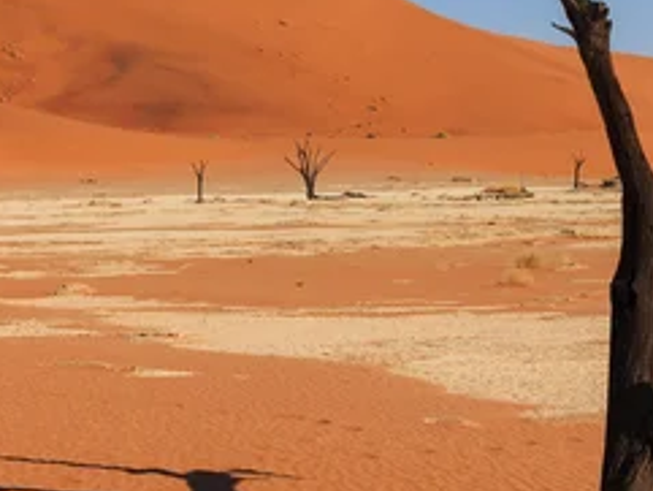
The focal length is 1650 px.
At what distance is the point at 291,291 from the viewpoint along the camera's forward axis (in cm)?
2926

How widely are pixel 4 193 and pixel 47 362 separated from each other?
53536mm

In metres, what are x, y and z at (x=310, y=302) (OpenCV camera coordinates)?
(-0.26, 0.93, 27.47)

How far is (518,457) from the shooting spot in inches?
515

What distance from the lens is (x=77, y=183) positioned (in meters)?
77.9

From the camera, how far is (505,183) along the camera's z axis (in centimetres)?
7902

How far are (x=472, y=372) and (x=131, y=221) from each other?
3456cm

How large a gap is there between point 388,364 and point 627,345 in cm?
998

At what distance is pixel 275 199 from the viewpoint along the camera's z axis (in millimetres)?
62945

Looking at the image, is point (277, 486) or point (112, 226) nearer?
point (277, 486)

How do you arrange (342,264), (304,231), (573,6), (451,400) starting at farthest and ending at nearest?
(304,231)
(342,264)
(451,400)
(573,6)

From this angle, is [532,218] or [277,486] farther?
[532,218]

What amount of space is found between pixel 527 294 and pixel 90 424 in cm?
1433

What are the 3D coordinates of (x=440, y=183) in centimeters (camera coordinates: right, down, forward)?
(545, -298, 7890)

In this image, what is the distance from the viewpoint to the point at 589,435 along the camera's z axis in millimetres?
14174

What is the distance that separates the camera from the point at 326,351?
805 inches

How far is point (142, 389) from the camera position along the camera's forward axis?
16.6 meters

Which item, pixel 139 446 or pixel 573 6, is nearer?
pixel 573 6

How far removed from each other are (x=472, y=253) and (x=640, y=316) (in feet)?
90.5

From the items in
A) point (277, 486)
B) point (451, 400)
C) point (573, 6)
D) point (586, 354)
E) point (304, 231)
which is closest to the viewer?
point (573, 6)

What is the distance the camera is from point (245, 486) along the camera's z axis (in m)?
11.8

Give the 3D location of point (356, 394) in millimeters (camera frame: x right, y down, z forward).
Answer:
(300, 1474, 16539)

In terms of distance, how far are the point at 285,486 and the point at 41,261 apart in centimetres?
2531
